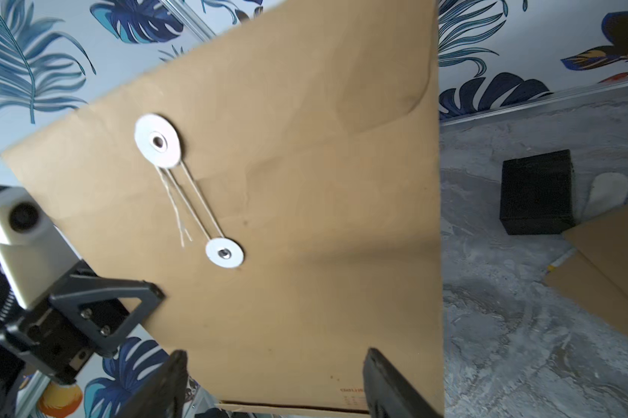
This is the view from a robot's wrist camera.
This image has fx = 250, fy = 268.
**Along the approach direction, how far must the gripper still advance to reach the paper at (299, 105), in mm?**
~49 mm

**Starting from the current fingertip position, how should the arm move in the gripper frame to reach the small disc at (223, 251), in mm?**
Left 34 mm, up 3 mm, forward 69 mm

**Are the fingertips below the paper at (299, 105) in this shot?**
Yes

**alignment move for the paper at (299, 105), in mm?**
Right 8 mm, up 81 mm

